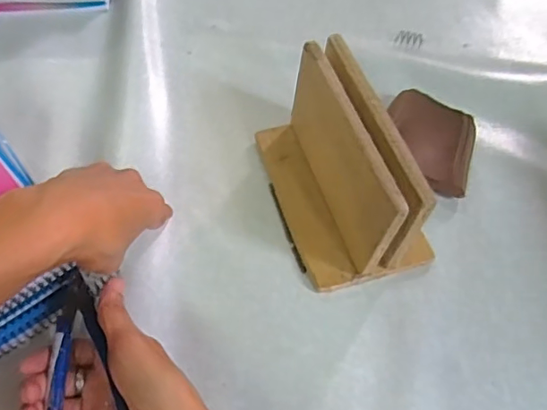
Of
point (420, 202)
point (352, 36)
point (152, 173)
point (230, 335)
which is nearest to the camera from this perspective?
point (420, 202)

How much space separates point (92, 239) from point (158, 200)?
7.7 centimetres

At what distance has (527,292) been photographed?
1.422 ft

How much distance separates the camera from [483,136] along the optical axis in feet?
1.672

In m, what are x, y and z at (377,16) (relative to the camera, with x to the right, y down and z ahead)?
(0.113, -0.209, 0.585)

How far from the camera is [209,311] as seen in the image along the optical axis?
404 millimetres

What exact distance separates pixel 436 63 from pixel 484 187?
0.473ft

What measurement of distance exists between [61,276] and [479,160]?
378 millimetres

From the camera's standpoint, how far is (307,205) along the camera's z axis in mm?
448

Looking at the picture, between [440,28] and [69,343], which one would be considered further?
[440,28]

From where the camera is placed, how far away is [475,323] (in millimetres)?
416

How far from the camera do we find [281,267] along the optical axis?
0.428m

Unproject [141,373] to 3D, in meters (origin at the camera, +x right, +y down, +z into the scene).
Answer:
(-0.078, 0.099, 0.309)

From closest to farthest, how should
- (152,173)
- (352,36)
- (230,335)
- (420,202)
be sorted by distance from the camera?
(420,202) < (230,335) < (152,173) < (352,36)

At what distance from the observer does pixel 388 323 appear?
41.2 cm

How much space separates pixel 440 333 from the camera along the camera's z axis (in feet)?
1.347

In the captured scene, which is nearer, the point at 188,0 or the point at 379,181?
the point at 379,181

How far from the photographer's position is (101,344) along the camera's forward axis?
0.339 meters

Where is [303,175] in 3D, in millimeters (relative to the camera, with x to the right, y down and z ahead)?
(24, -27, 461)

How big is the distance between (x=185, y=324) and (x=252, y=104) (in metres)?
0.224

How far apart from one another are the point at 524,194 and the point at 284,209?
20.9cm

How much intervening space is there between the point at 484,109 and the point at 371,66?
11.4cm
